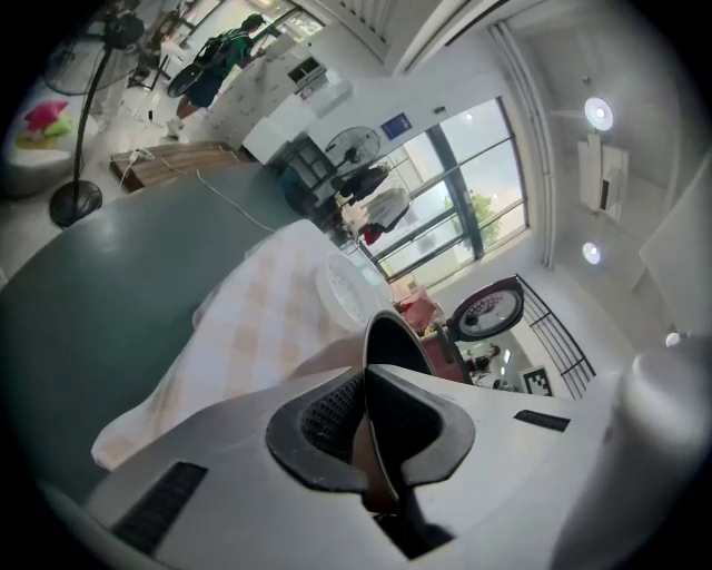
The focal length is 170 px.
In camera coordinates, the spot at (x=436, y=184) has a depth of 2.93 meters.
The distance from the camera to the spot at (x=419, y=238) exceeds that to the spot at (x=391, y=184) by 0.90 meters.
From the spot at (x=419, y=238) to the spot at (x=467, y=313) it is 3.57 meters.
Depth comparison of the spot at (x=467, y=313) and the spot at (x=355, y=216): the farther is the spot at (x=355, y=216).
The camera's distance to the spot at (x=394, y=268) comes out to 4.21 meters.
Judging by eye, the spot at (x=278, y=166) is 2.13 meters from the camera.
